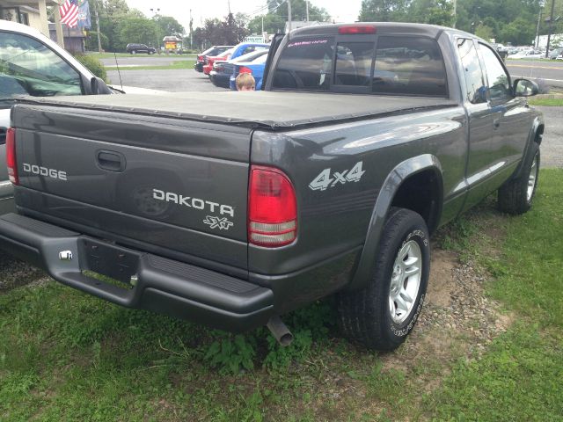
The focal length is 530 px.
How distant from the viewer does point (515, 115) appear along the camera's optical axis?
15.2 feet

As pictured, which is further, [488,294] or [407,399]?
[488,294]

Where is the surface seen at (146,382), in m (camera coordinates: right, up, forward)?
(-0.70, -0.90, 2.75)

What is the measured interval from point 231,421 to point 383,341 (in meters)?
0.94

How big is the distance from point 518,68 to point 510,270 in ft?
114

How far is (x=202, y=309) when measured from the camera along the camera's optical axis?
7.14 feet

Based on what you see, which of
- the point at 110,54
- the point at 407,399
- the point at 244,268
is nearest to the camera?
the point at 244,268

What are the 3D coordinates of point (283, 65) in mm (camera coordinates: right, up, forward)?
(20, 1293, 4688)

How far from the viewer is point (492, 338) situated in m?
3.24

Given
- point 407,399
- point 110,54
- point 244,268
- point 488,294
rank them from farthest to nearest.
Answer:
point 110,54
point 488,294
point 407,399
point 244,268

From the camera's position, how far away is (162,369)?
281 centimetres

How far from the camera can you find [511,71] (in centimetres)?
3038

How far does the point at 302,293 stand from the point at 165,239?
26.3 inches

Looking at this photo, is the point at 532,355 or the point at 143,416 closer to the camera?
the point at 143,416

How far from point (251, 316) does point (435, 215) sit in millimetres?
1781

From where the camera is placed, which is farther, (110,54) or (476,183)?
(110,54)

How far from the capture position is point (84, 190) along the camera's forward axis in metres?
2.66

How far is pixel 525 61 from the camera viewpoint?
44.1m

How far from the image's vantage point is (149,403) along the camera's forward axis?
2.61 m

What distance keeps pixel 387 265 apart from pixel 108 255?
4.65 ft

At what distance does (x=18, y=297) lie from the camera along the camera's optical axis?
3.59 metres

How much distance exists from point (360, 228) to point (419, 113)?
966 millimetres

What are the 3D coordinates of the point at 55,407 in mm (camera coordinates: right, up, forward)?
(-1091, -951, 2553)
